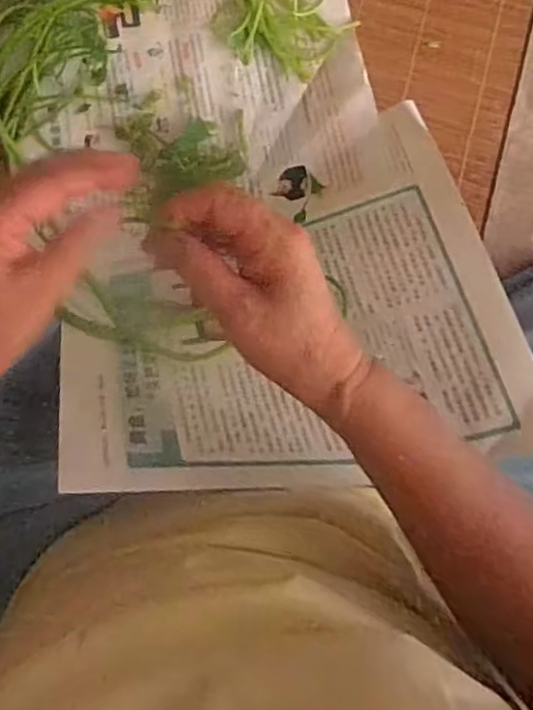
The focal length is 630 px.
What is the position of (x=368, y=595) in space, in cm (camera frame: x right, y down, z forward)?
(5.1, 11.7, 40.7)

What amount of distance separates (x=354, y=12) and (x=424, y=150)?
0.159 meters

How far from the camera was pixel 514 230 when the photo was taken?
55.7 centimetres

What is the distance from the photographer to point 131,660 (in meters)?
0.302

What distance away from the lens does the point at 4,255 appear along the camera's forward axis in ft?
0.973

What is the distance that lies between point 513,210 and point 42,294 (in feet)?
1.370

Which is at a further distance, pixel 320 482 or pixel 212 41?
pixel 212 41

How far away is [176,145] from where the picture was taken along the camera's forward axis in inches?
20.26

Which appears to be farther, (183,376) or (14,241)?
(183,376)

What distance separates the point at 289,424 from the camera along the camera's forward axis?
0.480 metres

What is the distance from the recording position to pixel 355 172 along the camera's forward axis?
510 mm

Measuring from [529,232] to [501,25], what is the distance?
19.0cm

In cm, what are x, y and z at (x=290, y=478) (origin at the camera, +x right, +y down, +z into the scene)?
(1.1, 6.7, 44.2)

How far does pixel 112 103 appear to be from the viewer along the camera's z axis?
1.722ft

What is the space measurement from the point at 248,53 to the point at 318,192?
0.144m

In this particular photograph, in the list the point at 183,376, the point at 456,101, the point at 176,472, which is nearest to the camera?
the point at 176,472

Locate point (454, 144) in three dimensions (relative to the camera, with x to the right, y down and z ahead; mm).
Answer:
(166, -187, 546)

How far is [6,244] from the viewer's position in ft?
0.969

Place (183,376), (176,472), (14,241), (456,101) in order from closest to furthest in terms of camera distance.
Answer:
(14,241) < (176,472) < (183,376) < (456,101)

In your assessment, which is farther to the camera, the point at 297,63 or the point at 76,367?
the point at 297,63

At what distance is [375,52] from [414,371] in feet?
0.918

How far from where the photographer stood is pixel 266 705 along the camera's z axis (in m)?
0.287

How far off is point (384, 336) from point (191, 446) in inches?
6.35
